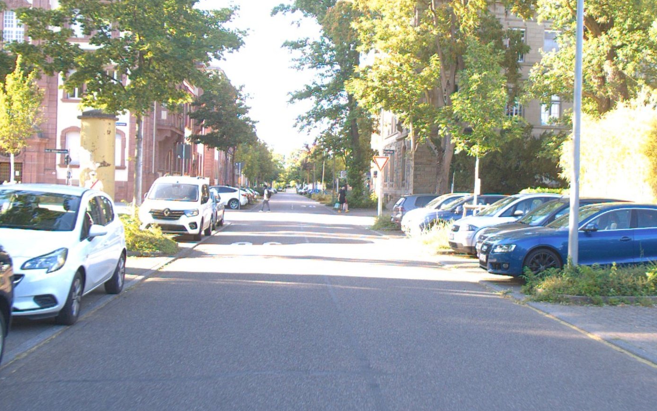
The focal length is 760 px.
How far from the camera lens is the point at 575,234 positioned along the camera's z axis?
11934 mm

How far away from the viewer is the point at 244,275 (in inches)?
552

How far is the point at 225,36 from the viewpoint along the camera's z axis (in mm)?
19697

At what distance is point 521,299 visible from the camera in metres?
11.4

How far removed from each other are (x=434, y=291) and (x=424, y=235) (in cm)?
927

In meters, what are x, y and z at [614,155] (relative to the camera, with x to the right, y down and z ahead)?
(9.01, -1.49, 23.46)

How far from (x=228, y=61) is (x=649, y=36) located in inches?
800

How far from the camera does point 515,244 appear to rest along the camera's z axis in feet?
43.1

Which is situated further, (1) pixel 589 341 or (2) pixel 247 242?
(2) pixel 247 242

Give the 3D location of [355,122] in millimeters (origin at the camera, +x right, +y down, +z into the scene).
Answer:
(2003, -5773, 55458)

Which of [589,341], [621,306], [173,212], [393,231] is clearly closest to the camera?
[589,341]

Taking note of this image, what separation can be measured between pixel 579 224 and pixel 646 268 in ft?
5.20

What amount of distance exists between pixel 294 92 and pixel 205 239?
4007 centimetres

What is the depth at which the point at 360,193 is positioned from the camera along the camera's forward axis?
61142 millimetres

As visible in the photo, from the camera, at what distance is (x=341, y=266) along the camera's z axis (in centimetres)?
1587

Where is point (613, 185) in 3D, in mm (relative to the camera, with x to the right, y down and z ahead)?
(9213, -614, 24082)

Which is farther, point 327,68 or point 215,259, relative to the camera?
point 327,68

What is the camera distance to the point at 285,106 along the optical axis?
62.6 meters

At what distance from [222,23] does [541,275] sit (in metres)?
11.5

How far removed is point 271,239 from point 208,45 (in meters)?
7.38

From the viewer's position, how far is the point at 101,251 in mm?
9841

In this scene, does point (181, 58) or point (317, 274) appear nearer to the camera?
point (317, 274)

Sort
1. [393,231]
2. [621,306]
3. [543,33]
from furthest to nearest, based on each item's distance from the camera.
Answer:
[543,33] → [393,231] → [621,306]
